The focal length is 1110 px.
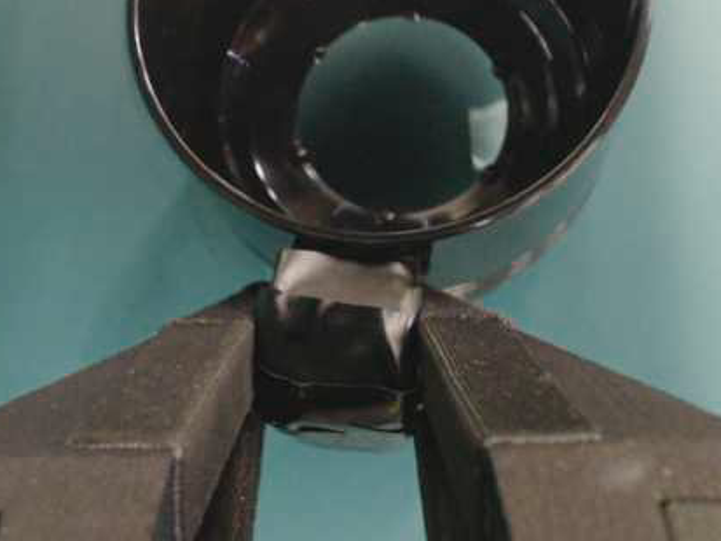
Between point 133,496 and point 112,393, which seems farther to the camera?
point 112,393

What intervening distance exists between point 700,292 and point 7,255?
0.456 feet

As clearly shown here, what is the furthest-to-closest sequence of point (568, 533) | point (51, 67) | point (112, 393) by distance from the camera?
point (51, 67), point (112, 393), point (568, 533)

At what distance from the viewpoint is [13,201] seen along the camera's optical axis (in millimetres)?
229

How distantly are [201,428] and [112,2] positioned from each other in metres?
0.162

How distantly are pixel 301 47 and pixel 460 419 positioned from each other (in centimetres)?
10.0

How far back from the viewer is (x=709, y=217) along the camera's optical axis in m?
0.220

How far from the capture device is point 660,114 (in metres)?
0.225

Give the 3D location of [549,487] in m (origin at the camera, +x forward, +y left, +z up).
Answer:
(0.086, -0.014, -0.017)

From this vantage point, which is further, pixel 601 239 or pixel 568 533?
pixel 601 239

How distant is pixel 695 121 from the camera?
0.735ft

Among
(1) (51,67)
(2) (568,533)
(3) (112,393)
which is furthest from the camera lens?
(1) (51,67)

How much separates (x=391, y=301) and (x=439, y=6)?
0.073 metres

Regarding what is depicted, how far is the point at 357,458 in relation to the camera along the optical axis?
0.214m

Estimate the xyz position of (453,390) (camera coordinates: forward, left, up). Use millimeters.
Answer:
(108, -9, -12)

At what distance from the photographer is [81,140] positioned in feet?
0.758

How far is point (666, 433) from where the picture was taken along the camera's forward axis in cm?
9.7

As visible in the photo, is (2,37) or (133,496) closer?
(133,496)

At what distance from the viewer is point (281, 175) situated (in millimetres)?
181

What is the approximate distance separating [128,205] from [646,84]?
10.9 centimetres

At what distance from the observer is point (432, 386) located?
0.400 feet

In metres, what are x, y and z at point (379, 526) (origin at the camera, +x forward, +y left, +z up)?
(0.211, -0.004, -0.048)
